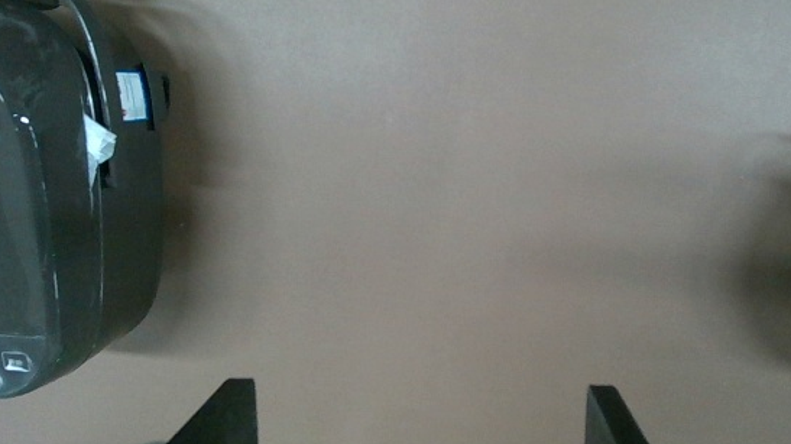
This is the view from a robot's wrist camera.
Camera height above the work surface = 60 centimetres
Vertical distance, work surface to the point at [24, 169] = 20 centimetres
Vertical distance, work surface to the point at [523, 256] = 0 centimetres
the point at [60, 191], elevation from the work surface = 18 centimetres
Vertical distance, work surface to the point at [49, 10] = 13 centimetres
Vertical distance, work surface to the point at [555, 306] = 0 centimetres
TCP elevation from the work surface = 45 centimetres
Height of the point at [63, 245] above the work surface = 18 centimetres
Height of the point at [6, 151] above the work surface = 20 centimetres
